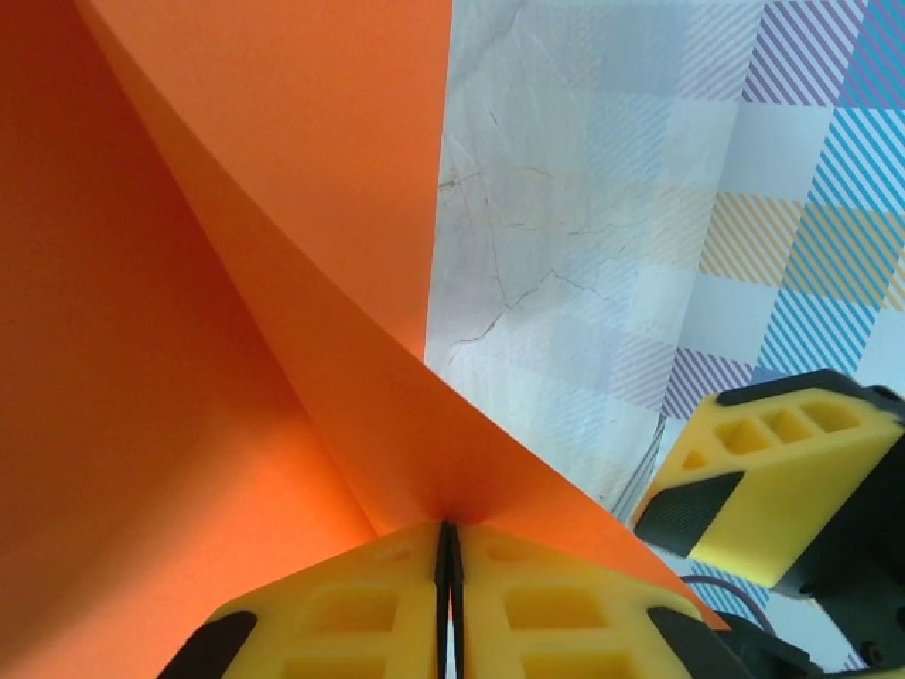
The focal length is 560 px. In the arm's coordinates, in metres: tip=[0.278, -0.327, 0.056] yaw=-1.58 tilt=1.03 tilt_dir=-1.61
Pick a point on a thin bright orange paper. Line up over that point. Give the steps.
Thin bright orange paper: pixel (171, 481)
Spot straight below the gripper: (286, 475)
Error right in the image ≈ -0.022 m
Error up in the image ≈ 0.015 m
Image right, in the arm's axes = (cos(yaw), sin(yaw)) = (cos(-1.58), sin(-1.58)) = (-0.009, -1.000)
Image up, in the arm's axes = (-sin(yaw), cos(yaw)) = (1.000, -0.009)
Move = error right · image right + error up · image up = -0.022 · (-0.009, -1.000) + 0.015 · (1.000, -0.009) = (0.015, 0.022) m
New position = tip + move = (0.278, -0.327) + (0.015, 0.022) = (0.293, -0.305) m
Distance to move = √(0.015² + 0.022²) = 0.027 m
Lined up already (within 0.02 m)? 0.027 ≥ 0.02, so no
